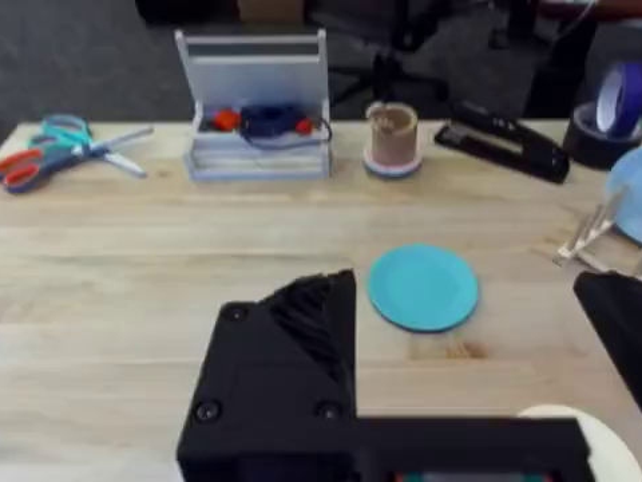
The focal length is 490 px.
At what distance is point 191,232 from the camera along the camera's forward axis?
585 millimetres

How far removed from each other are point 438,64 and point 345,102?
0.670 metres

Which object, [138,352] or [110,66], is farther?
[110,66]

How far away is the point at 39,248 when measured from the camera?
0.580 meters

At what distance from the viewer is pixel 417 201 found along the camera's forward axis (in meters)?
0.603

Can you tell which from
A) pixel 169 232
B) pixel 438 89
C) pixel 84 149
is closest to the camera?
pixel 169 232

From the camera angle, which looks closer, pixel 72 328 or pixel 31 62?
pixel 72 328

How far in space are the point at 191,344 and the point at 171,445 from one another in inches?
3.78

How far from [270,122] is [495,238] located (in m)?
0.319

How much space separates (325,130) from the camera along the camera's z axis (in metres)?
0.641

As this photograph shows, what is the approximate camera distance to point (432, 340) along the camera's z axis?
464mm

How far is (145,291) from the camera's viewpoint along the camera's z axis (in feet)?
1.730

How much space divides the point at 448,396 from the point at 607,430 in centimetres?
13.4

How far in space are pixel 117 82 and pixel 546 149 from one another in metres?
2.598

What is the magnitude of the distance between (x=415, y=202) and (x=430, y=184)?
0.042 metres

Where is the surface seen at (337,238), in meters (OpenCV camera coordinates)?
(0.020, -0.002, 0.566)

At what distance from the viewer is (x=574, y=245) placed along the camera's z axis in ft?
1.730

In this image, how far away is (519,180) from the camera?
2.040 feet

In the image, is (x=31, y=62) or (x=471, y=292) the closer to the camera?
(x=471, y=292)

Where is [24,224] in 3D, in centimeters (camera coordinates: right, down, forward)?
(-35.3, -2.0, 61.0)

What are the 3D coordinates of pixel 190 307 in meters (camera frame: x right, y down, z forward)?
(-0.133, 0.068, 0.510)

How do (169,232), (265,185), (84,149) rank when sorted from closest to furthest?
(169,232), (265,185), (84,149)

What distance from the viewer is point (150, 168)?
0.676 meters
